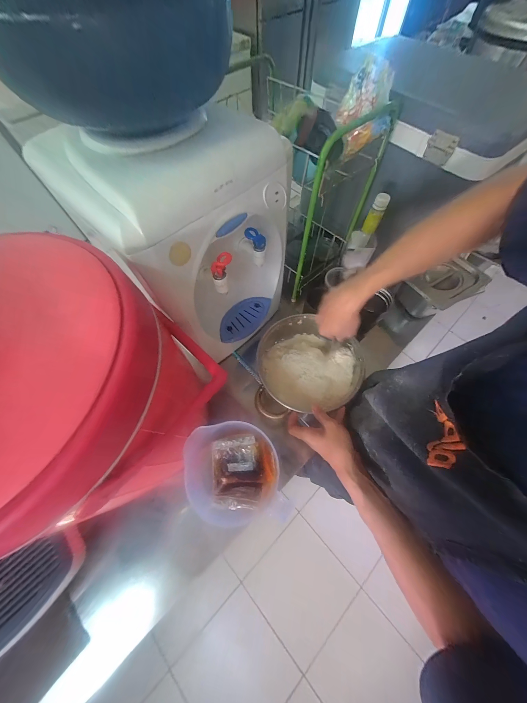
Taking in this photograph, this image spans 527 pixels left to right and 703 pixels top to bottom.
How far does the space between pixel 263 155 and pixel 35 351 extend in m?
0.383

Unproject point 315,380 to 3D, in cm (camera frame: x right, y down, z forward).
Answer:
(12.3, 6.9, 53.0)

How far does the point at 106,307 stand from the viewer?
23.6 centimetres

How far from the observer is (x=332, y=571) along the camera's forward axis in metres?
1.415

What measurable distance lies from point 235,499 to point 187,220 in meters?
0.430

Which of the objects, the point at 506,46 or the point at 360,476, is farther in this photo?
the point at 506,46

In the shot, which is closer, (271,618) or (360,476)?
(360,476)

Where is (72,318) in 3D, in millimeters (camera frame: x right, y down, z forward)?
(-192, -33, 227)

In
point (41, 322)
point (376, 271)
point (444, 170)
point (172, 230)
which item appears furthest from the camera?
point (444, 170)

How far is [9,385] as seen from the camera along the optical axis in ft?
0.640

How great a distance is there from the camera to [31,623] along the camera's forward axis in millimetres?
384

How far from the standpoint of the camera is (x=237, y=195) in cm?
32.2

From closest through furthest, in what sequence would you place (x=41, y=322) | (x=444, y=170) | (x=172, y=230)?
1. (x=41, y=322)
2. (x=172, y=230)
3. (x=444, y=170)

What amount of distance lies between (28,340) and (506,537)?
418 millimetres

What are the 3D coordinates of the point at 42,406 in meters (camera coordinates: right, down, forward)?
(-0.188, 0.047, 0.192)

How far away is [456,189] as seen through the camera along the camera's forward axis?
502 mm

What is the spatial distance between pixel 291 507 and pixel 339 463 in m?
1.092

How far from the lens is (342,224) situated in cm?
77.4

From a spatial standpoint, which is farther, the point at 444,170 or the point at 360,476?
the point at 444,170

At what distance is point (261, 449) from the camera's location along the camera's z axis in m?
0.431

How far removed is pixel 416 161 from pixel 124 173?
61.2 centimetres

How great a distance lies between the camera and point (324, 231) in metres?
0.751

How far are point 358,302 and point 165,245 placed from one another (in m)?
0.302
